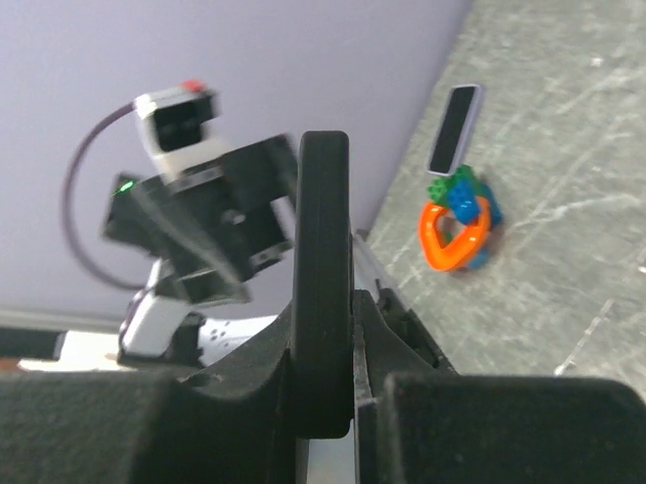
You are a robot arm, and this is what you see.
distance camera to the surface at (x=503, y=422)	3.0 centimeters
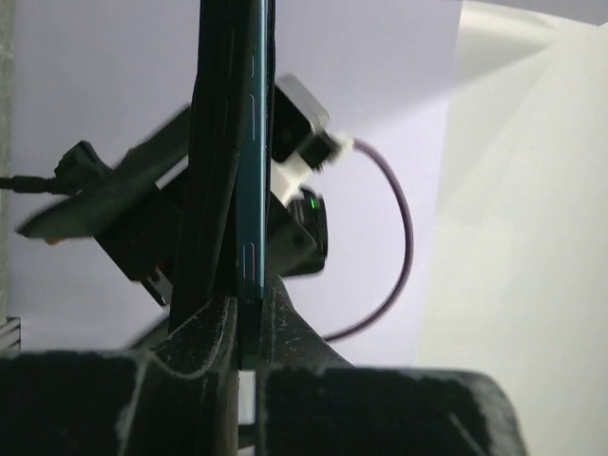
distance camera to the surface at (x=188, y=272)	11.5 centimeters
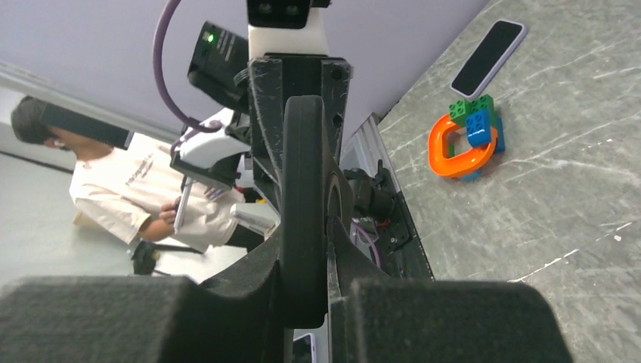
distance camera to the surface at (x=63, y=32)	65.0 centimeters
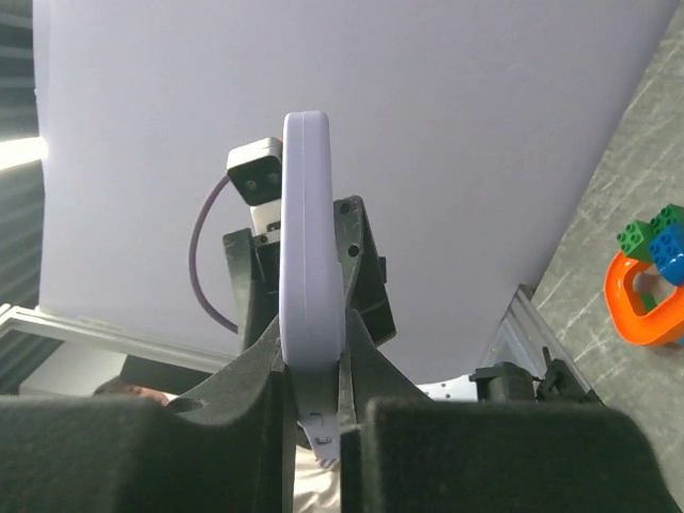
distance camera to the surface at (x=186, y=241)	83.0 centimeters
